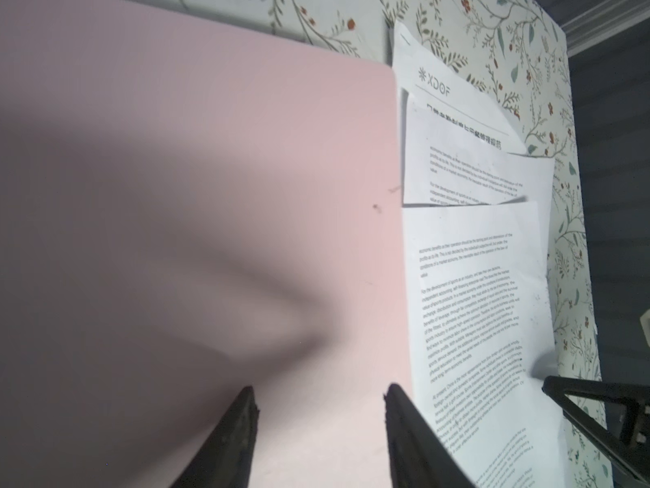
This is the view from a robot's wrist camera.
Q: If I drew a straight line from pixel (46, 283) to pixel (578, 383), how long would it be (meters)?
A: 0.367 meters
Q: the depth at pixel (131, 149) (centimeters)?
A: 10.0 centimeters
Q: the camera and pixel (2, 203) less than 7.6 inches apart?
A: Yes
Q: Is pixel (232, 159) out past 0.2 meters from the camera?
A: No
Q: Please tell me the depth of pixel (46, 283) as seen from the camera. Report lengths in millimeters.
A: 89 millimeters
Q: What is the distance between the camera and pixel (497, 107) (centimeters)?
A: 29.1 centimeters
